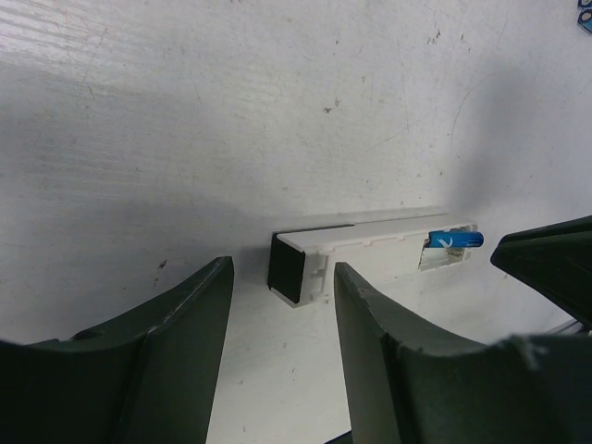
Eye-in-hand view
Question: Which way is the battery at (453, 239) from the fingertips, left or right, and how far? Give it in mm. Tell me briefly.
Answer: 100 mm right, roughly.

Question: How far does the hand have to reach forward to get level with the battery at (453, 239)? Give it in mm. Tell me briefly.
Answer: Still 52 mm.

